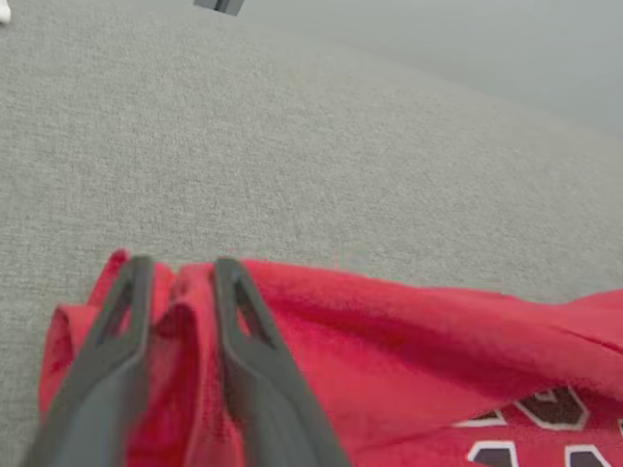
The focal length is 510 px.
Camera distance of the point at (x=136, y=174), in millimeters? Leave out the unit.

203

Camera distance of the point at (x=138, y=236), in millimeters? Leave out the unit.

183

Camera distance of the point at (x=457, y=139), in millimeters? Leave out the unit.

378

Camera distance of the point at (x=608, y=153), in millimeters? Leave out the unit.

542

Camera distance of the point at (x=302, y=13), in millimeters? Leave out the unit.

703

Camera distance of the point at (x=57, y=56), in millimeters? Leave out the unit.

232

